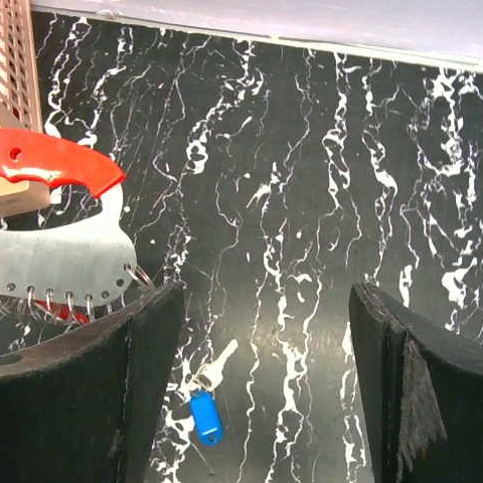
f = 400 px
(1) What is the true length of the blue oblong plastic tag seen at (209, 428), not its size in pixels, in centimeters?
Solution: around 4.8 cm
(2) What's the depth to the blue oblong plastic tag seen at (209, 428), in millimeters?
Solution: around 360 mm
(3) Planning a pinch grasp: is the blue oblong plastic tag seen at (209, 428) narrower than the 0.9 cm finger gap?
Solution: no
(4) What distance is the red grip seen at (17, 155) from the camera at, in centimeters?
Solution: around 21.2 cm
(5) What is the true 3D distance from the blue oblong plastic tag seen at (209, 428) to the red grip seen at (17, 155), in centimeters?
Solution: around 27.2 cm
